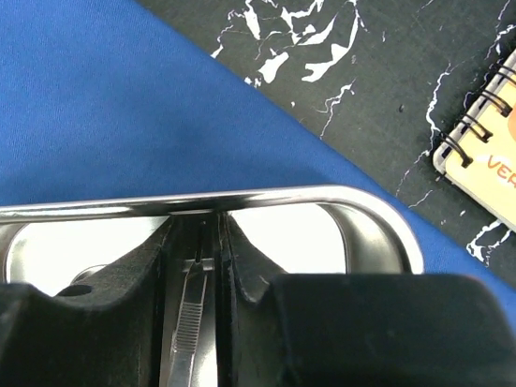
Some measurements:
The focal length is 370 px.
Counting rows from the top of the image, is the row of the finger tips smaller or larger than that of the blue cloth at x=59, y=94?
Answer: larger
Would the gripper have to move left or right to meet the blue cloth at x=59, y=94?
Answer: left
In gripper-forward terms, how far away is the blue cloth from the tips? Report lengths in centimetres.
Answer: 3.8 cm
